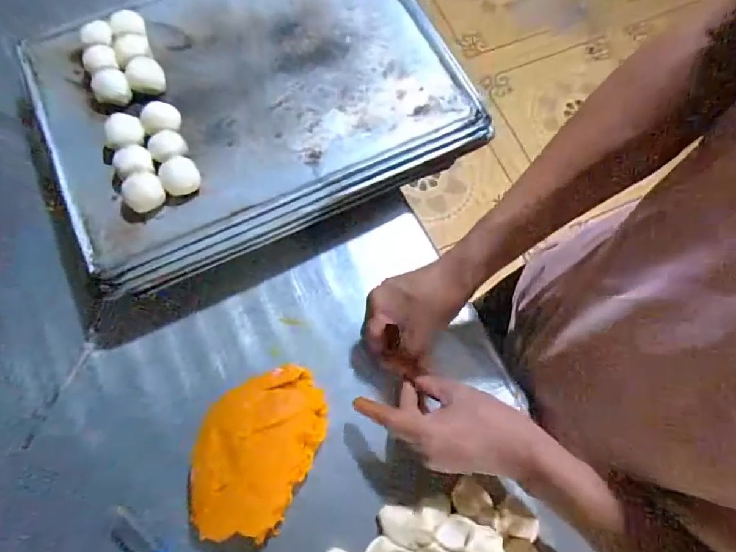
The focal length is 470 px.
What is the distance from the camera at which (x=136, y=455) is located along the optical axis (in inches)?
19.54

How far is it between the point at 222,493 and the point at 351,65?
48.4 cm

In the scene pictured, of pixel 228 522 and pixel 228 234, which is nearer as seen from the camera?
pixel 228 522

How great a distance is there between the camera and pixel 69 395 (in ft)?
1.652

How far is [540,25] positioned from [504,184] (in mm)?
629

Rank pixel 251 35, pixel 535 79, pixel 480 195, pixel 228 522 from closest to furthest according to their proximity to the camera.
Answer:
pixel 228 522 → pixel 251 35 → pixel 480 195 → pixel 535 79

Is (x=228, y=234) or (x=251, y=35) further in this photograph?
(x=251, y=35)

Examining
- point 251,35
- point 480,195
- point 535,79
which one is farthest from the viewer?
point 535,79

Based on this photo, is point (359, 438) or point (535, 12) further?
point (535, 12)

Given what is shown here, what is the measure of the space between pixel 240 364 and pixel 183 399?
70mm

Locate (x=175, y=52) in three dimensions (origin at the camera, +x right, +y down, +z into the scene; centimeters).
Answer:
(-22.8, -26.5, 56.1)

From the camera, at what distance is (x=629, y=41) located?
164.5 centimetres

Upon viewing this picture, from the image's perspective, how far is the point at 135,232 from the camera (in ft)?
1.579

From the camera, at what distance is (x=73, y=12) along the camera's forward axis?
41.10 inches

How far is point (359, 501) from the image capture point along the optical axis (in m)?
0.489

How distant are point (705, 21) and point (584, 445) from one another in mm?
1750

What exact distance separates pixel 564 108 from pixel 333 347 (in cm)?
137.8

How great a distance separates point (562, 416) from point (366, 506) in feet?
0.712

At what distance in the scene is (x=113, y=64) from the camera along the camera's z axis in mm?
539

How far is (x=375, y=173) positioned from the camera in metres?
0.517

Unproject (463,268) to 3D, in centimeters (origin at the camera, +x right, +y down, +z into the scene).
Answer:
(8.3, -0.6, 41.3)

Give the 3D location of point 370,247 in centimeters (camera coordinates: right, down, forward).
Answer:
(0.3, -3.4, 56.3)

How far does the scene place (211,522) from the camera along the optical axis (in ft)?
1.415
